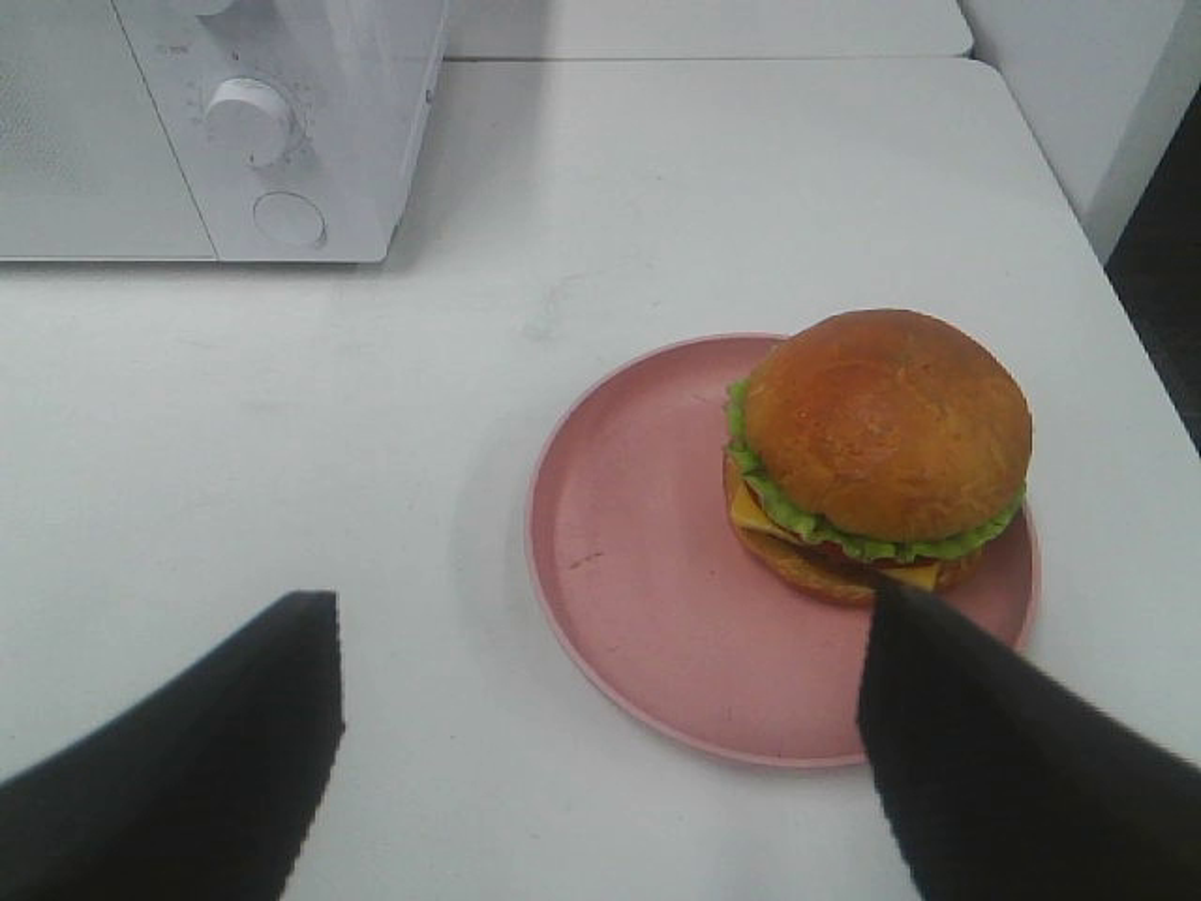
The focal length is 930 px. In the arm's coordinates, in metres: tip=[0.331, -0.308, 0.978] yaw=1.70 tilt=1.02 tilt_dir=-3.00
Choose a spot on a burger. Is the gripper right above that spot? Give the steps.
Burger: pixel (879, 451)
Where the gripper would land: below the picture
Offset right in the picture ≈ 0.102 m
Offset up in the picture ≈ 0.146 m
Picture right, in the arm's axes = (cos(yaw), sin(yaw)) = (cos(1.70), sin(1.70)) = (-0.129, 0.992)
Picture up, in the arm's axes = (-sin(yaw), cos(yaw)) = (-0.992, -0.129)
Move = offset right × picture right + offset up × picture up = 0.102 × (-0.129, 0.992) + 0.146 × (-0.992, -0.129) = (-0.158, 0.082) m
Goal = tip + move = (0.331, -0.308) + (-0.158, 0.082) = (0.173, -0.226) m
Distance to move = √((-0.158)² + 0.082²) = 0.178 m
Lined up (within 0.02 m)? 0.178 ≥ 0.02, so no
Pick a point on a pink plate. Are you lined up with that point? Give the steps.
Pink plate: pixel (638, 535)
Where the gripper would land: below the picture
Offset right in the picture ≈ 0.019 m
Offset up in the picture ≈ 0.162 m
Picture right, in the arm's axes = (cos(yaw), sin(yaw)) = (cos(1.70), sin(1.70)) = (-0.129, 0.992)
Picture up, in the arm's axes = (-sin(yaw), cos(yaw)) = (-0.992, -0.129)
Move = offset right × picture right + offset up × picture up = 0.019 × (-0.129, 0.992) + 0.162 × (-0.992, -0.129) = (-0.163, -0.002) m
Goal = tip + move = (0.331, -0.308) + (-0.163, -0.002) = (0.168, -0.310) m
Distance to move = √((-0.163)² + (-0.002)²) = 0.163 m
Lined up (within 0.02 m)? 0.163 ≥ 0.02, so no
